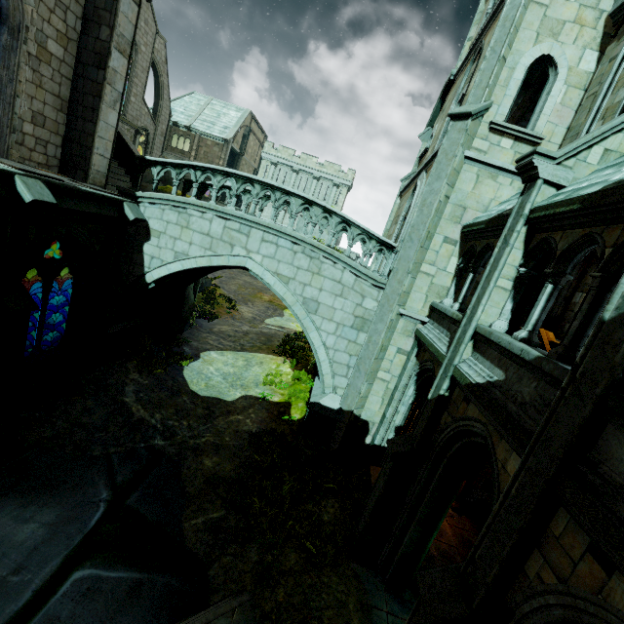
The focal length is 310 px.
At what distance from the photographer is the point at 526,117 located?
13.7 meters

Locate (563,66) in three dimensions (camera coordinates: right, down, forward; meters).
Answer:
(6.59, -6.44, 8.20)

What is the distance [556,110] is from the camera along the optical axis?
8.40 m

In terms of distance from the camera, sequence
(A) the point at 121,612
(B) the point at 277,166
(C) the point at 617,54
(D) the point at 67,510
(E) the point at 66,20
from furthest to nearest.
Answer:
1. (B) the point at 277,166
2. (E) the point at 66,20
3. (C) the point at 617,54
4. (D) the point at 67,510
5. (A) the point at 121,612

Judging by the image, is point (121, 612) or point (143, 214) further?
point (143, 214)

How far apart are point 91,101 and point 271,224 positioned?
680 cm

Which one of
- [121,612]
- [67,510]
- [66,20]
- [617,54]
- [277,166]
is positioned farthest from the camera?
[277,166]

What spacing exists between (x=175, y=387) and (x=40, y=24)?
447 inches

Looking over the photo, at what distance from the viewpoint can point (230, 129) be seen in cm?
4412

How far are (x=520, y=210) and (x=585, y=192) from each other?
5.00 ft

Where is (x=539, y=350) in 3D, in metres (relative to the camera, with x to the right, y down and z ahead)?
(3.59, 0.61, 4.93)

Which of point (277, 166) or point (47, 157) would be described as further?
point (277, 166)

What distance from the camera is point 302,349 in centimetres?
1730

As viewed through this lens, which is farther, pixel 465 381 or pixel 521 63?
pixel 521 63

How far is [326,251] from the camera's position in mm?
9766

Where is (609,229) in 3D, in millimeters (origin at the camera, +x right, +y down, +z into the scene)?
(4013, -1110, 4203)

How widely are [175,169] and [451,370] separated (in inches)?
399

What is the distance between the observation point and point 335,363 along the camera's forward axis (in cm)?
1055

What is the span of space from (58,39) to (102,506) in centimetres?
1259

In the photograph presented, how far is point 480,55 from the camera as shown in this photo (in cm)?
998

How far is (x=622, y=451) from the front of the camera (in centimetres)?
297

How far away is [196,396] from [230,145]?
139 ft

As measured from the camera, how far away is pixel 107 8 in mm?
9211
